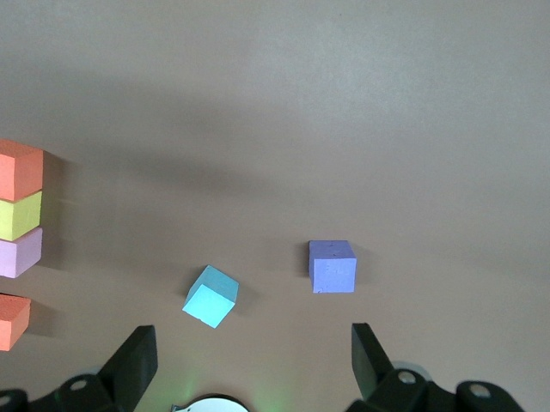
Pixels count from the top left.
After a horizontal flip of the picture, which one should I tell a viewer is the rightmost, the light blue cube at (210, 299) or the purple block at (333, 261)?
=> the light blue cube
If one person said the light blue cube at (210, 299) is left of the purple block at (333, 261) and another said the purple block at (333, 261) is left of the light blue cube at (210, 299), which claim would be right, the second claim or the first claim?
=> the first claim
